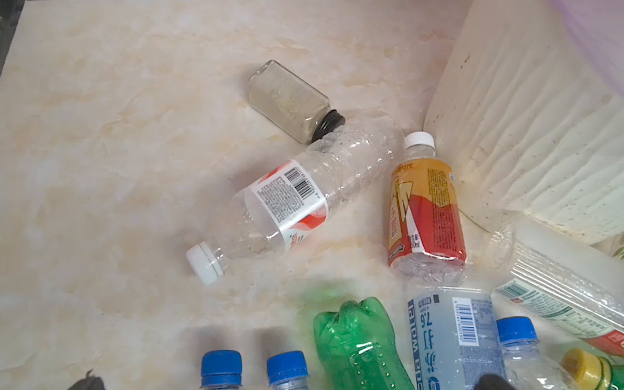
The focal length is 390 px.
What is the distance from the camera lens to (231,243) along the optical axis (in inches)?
12.69

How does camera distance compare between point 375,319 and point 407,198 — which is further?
point 407,198

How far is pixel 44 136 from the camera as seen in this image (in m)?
0.386

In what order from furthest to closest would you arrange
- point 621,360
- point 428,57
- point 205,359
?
point 428,57, point 621,360, point 205,359

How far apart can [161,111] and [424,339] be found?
33.7cm

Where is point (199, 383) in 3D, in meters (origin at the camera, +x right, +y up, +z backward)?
(-0.091, -0.141, -0.306)

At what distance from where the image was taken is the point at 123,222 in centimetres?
35.5

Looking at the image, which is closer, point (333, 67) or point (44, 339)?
point (44, 339)

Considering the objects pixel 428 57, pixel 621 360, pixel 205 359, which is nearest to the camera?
pixel 205 359

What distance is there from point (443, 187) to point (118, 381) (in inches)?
12.17

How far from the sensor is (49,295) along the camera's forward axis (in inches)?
12.51

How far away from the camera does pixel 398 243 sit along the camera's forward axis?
339 mm

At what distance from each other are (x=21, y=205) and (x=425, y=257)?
37.3cm

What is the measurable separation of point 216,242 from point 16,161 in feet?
0.765

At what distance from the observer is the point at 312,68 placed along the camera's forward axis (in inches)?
18.62

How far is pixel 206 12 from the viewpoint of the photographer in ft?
1.628

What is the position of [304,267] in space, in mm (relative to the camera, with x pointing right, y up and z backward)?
(-8, -62, -359)

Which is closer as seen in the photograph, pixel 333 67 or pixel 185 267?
pixel 185 267

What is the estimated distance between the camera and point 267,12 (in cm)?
50.9

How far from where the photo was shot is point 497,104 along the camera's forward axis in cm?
30.9

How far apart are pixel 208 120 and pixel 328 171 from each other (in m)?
0.163

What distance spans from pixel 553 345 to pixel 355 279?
17.5 centimetres

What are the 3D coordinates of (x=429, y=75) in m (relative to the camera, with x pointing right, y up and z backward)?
(0.145, 0.140, -0.491)
